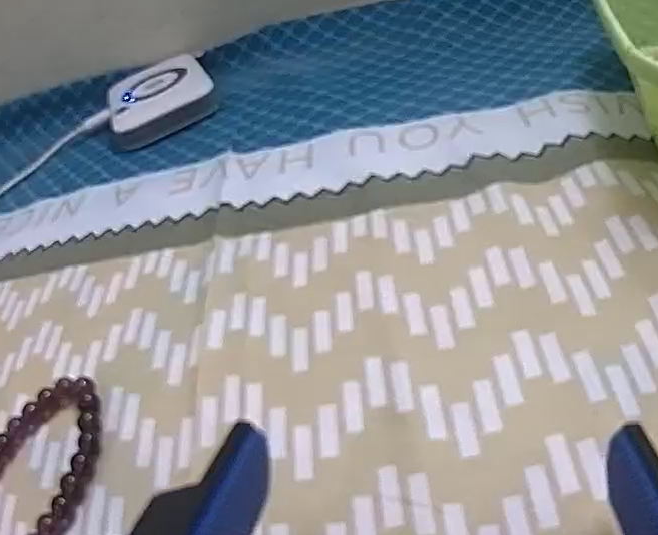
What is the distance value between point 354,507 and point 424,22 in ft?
0.95

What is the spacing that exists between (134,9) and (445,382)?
1.060ft

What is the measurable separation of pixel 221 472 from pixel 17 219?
0.24 meters

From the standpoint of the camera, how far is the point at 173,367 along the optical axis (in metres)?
0.18

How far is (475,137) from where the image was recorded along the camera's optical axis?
0.24 m

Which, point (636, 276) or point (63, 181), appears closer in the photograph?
point (636, 276)

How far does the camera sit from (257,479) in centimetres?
11.0

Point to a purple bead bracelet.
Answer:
(33, 473)

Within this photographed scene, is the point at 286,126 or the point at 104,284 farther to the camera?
the point at 286,126

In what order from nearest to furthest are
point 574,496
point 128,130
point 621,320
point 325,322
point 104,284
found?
point 574,496 < point 621,320 < point 325,322 < point 104,284 < point 128,130

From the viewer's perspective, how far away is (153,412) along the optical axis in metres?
0.17

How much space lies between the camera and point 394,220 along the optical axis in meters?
0.21

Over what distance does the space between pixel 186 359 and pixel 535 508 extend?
0.11 m

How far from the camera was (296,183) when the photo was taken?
0.798 feet

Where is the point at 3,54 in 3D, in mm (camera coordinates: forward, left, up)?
(363, 228, 144)

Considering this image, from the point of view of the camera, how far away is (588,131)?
8.70 inches

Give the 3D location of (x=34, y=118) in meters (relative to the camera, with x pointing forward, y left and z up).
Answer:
(0.387, 0.208, 0.102)

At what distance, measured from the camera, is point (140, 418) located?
0.567 ft

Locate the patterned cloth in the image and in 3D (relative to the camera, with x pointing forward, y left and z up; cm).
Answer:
(527, 308), at (16.7, -5.5, -1.1)
